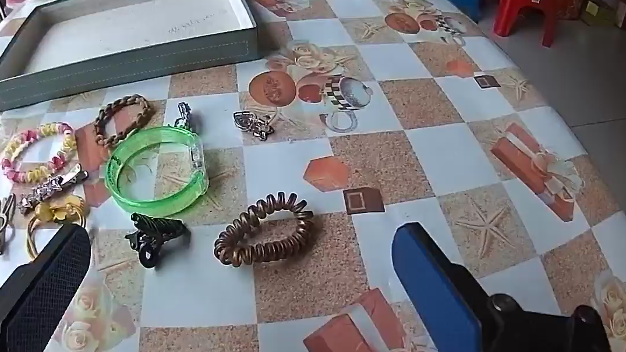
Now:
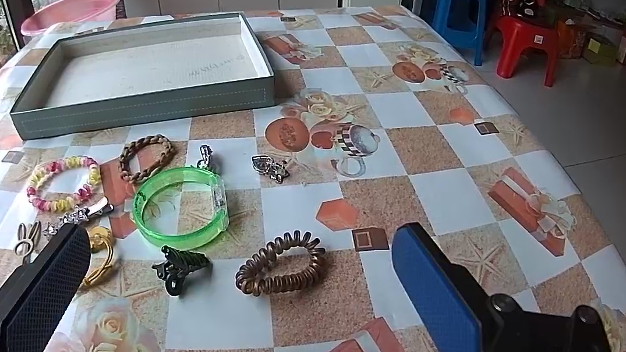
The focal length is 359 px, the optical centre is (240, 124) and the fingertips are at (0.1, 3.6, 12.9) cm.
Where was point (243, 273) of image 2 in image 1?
[222, 240]
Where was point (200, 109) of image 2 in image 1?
[179, 65]
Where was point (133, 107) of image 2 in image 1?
[109, 68]
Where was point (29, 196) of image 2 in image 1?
[4, 168]
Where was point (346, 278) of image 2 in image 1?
[337, 245]
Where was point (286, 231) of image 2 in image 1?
[269, 193]
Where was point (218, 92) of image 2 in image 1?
[197, 47]
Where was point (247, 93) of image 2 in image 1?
[229, 47]
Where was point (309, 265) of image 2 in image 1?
[295, 231]
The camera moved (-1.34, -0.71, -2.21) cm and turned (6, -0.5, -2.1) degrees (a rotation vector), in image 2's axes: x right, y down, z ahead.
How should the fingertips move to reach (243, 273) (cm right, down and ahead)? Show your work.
Same point in image 1: (222, 240)
Lens distortion: small
Corrected for the turn = (222, 240) rotated by (-6, 0.5, 2.1) degrees = (219, 282)
Parallax in x = 219 − 243 = -24 px
Pixels from centre = 219 − 240 = -21 px
Depth = (focal length × move right − pixels from centre × move ahead) ÷ parallax = (359 × (-1.34) − (-21) × (-2.21)) ÷ (-24) = (-481.06 − 46.41) ÷ (-24) = -527.47 ÷ (-24) = 22.0 cm
Right of the camera ≈ 0.2 cm
Down from the camera ≈ 9.7 cm
From the fingertips = (right, down, depth) − fingertips = (0.2, 9.7, 22.0) − (0.1, 3.6, 12.9) = (0.1, 6.1, 9.1) cm
Between the fingers? no
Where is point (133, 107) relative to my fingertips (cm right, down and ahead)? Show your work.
Same point in image 1: (109, 68)
Lens distortion: too large to triangulate
Depth ≈ 35.1 cm
Right of the camera ≈ -10.8 cm
Down from the camera ≈ -1.7 cm
From the fingertips = (right, down, depth) − fingertips = (-10.8, -1.7, 35.1) − (0.1, 3.6, 12.9) = (-10.9, -5.3, 22.2) cm
Between the fingers? no
